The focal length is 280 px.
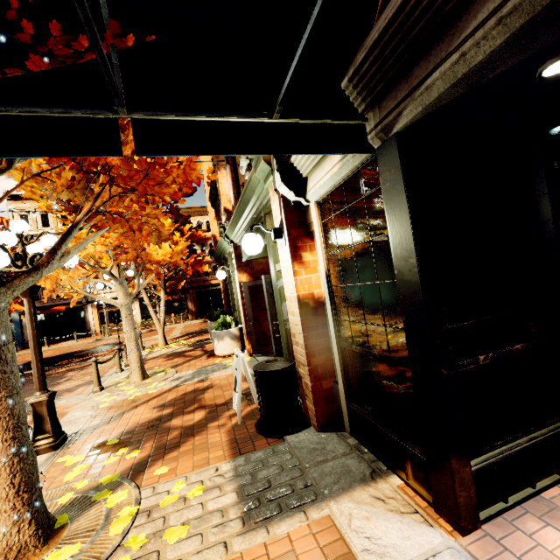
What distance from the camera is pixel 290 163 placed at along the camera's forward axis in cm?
350

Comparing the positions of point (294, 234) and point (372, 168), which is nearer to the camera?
point (372, 168)

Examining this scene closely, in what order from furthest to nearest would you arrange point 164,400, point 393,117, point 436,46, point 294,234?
1. point 164,400
2. point 294,234
3. point 393,117
4. point 436,46

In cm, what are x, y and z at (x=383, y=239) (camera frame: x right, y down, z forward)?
(92, -36, 248)

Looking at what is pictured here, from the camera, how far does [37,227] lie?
26.3 metres

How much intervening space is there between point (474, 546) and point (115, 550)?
2.81 metres

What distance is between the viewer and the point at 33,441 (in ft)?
14.1

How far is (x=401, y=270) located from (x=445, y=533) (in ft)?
6.54

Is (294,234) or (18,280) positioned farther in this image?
(294,234)

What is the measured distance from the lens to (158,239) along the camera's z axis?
7.79 metres

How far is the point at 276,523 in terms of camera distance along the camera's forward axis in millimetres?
2381

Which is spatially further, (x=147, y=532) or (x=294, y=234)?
(x=294, y=234)

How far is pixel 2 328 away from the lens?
2531mm

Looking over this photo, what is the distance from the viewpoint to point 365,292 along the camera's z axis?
9.39ft

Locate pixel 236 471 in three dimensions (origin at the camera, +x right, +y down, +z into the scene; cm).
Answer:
(-49, 216, 316)

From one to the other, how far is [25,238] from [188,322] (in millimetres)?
21826

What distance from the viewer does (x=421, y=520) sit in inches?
86.8

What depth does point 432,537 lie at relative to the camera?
6.73 feet

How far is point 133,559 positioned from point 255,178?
15.0 feet

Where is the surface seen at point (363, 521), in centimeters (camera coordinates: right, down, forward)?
(68, 196, 228)

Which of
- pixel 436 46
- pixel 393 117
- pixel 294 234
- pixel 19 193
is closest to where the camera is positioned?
pixel 436 46

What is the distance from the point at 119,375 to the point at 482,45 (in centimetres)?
1033

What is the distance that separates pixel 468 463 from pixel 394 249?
169 cm
